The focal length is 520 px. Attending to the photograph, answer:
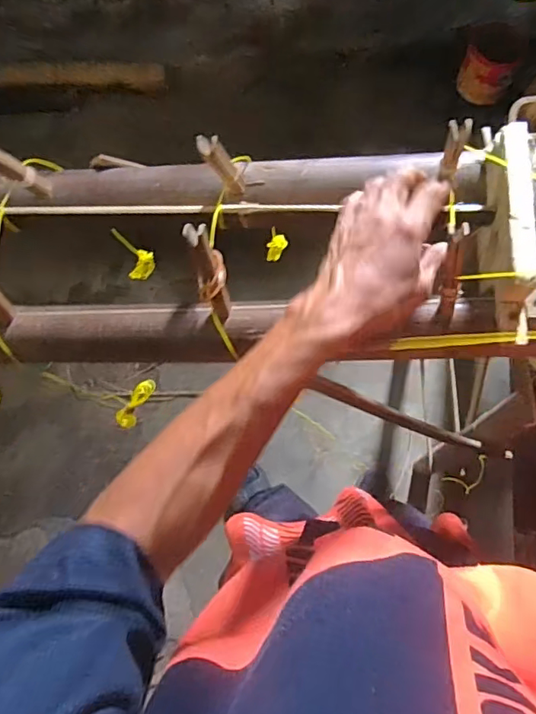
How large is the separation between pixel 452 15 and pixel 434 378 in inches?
36.67

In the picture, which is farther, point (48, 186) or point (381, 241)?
point (48, 186)

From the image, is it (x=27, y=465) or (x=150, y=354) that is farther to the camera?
(x=27, y=465)

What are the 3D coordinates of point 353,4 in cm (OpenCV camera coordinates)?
(22.3, -92.0, 125.7)

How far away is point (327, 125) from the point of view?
59.75 inches

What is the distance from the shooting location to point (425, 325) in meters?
0.40

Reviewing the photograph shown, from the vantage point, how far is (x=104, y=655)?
0.24 meters

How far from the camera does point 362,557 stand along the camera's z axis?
357 millimetres

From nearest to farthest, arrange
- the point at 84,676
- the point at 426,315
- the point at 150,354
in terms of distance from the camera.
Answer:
the point at 84,676, the point at 426,315, the point at 150,354

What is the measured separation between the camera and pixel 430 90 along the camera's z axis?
1.39 meters

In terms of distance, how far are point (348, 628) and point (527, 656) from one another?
0.12 m

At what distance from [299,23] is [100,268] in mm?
839

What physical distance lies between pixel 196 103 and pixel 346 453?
3.666 ft

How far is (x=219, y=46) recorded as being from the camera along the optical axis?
4.609 feet

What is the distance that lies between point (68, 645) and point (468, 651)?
0.19 metres

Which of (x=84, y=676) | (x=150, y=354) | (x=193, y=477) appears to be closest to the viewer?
(x=84, y=676)

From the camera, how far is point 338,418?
1.25 metres

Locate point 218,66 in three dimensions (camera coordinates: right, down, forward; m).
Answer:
(-0.143, -0.850, 1.453)

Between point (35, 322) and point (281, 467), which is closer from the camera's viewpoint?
point (35, 322)

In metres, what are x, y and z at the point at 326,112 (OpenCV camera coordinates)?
(0.177, -0.744, 1.494)

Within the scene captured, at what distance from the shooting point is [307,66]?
1.40m

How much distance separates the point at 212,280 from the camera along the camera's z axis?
1.242 ft

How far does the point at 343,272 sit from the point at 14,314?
27.8 centimetres
